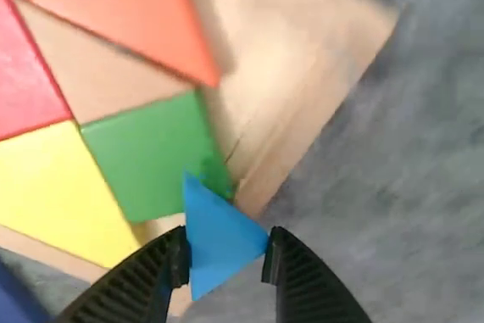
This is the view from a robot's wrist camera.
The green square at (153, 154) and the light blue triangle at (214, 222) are 2.7 cm apart.
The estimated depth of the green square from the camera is 11.2 cm.
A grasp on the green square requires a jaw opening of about 3.6 cm.
